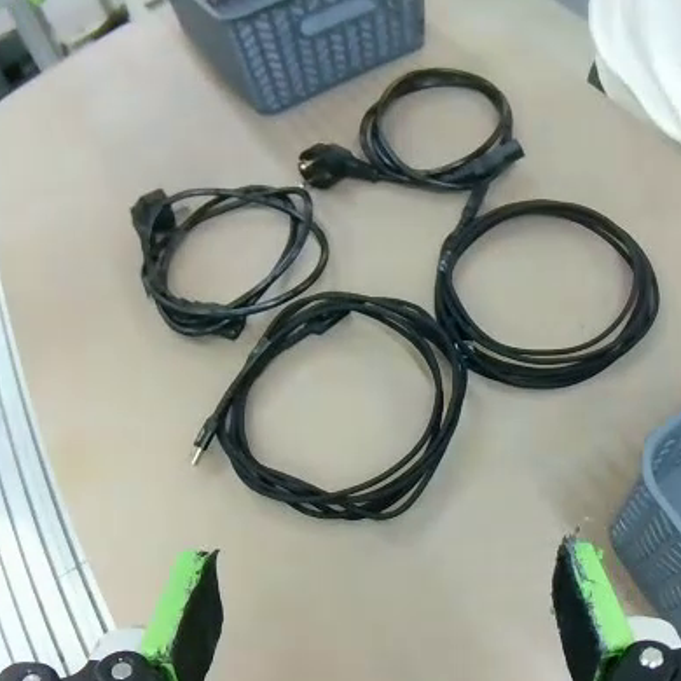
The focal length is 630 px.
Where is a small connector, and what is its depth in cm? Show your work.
Pixel: (325, 161)
Edges: (299, 165), (369, 165)
Span in the image = 369 - 299 = 70 px
Real span ~ 6.0 cm
Distance = focal length * real span / span in the image = 630 * 6.0 / 70 = 54.0 cm
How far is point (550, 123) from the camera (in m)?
0.546
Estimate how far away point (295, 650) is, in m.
0.370
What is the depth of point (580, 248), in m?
0.478
